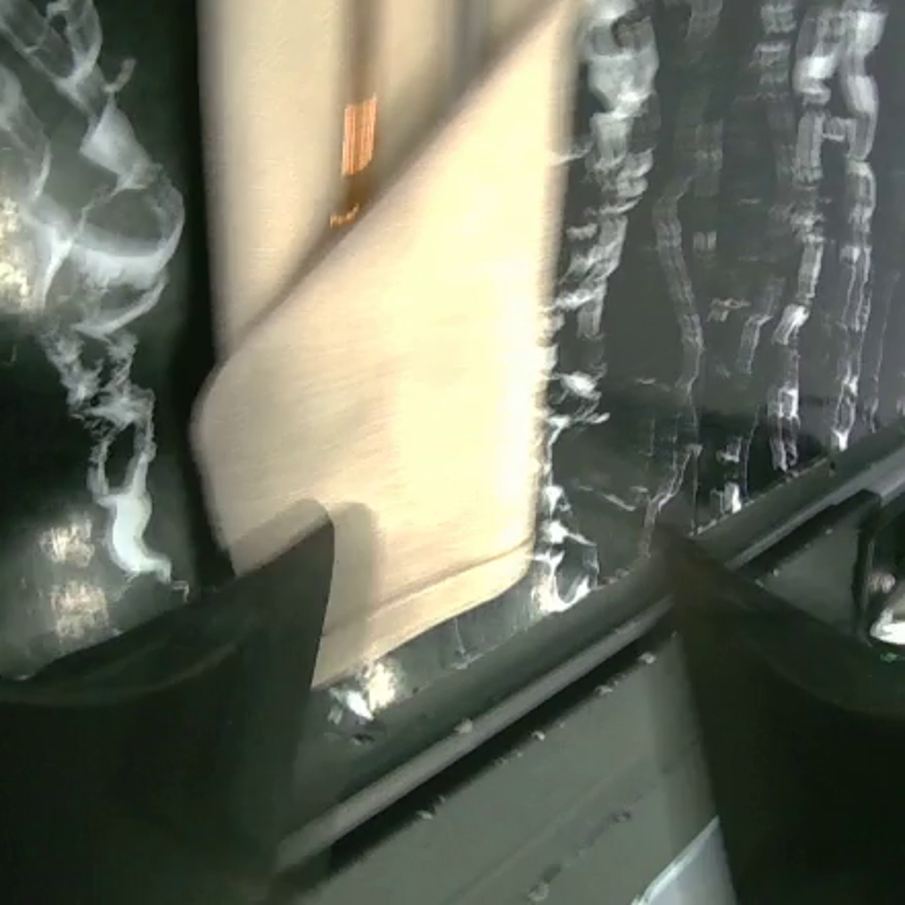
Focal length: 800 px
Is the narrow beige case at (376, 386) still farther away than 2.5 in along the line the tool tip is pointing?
No.
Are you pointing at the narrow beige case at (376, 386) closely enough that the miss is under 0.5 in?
No.
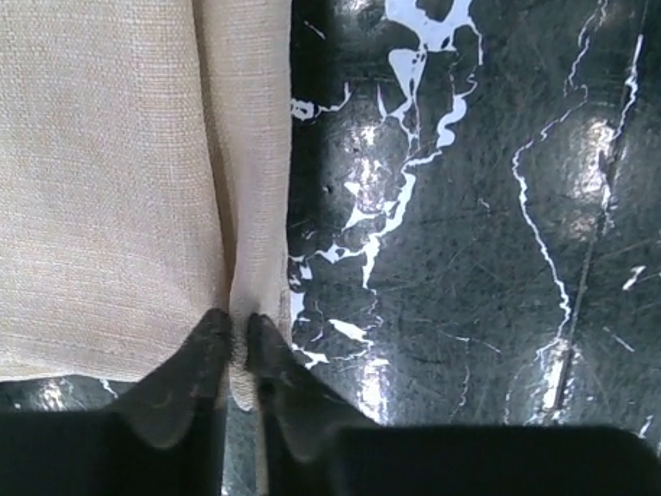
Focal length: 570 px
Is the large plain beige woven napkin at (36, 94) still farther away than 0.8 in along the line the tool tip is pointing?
Yes.
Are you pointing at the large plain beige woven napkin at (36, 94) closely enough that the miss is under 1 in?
No.
